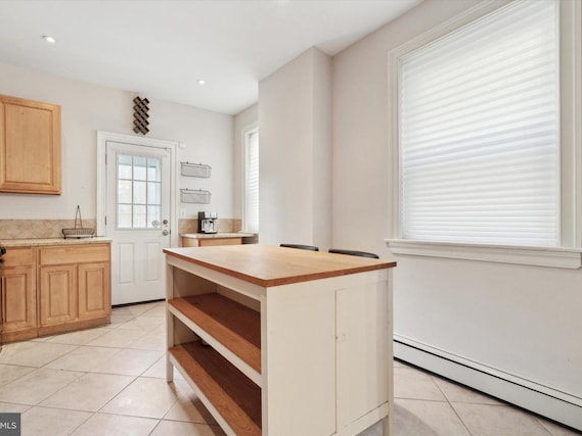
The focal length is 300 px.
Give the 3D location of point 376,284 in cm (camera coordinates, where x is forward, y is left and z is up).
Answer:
(144, -41, -32)

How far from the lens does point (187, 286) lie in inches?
84.6

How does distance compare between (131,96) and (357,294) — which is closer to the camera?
(357,294)

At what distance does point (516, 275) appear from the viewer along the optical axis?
1869 mm

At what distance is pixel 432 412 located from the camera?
1778mm

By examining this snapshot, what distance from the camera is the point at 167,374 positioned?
2.02 meters

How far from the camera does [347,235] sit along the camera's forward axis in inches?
114

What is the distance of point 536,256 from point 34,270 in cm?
393

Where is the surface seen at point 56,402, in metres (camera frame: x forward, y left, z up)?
(1.76, 1.44, -1.14)

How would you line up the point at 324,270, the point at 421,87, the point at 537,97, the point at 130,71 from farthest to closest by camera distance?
the point at 130,71 → the point at 421,87 → the point at 537,97 → the point at 324,270

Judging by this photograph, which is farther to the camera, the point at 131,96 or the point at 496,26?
the point at 131,96

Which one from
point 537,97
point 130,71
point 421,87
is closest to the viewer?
point 537,97

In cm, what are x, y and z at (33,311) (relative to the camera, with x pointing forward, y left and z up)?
(266, 242, -88)

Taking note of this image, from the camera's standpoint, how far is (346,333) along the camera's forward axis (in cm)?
132

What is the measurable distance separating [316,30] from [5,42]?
290 centimetres

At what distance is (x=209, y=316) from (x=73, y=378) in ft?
4.07

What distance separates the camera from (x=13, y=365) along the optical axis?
2.20 metres

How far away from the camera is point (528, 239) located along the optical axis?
184 centimetres

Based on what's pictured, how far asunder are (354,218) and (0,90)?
3903 millimetres

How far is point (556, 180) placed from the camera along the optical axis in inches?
67.7

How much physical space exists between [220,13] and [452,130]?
2040 mm

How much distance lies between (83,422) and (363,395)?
1537 millimetres

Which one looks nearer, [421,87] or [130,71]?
[421,87]
